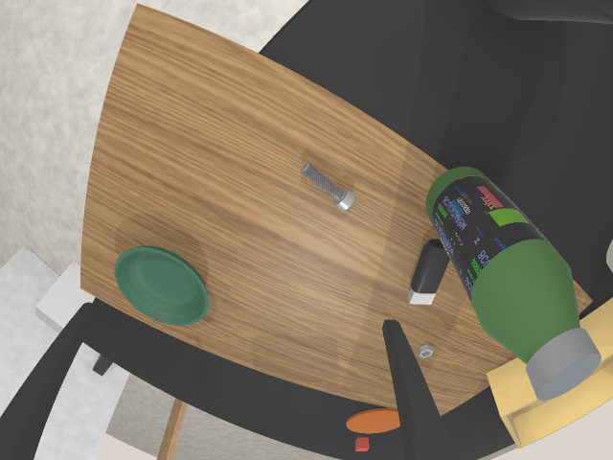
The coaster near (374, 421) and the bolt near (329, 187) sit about 35 centimeters from each other.
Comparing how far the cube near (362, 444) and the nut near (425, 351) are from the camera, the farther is the cube.
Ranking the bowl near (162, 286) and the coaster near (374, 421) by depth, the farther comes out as the coaster.
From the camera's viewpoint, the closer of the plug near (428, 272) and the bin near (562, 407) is the plug.
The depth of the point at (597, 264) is 23 centimeters.
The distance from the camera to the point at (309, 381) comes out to 32 centimeters.
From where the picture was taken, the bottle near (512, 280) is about 11 centimeters away.
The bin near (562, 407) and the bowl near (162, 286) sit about 63 centimeters from each other.
